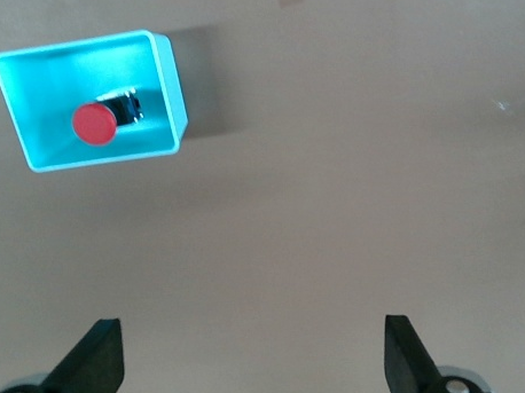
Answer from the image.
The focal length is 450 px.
1. The red button at column 93, row 120 needs to end up where the cyan box at column 45, row 80 is; how far left/right, up/down and forward/back should it go by the camera's axes? (Unit: m) Count right and up and forward as positive. Format: JSON
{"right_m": -0.071, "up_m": 0.044, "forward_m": 0.052}
2. Would the red button turn out too wide for fingers spreading to 0.064 meters? Format: JSON
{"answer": false}
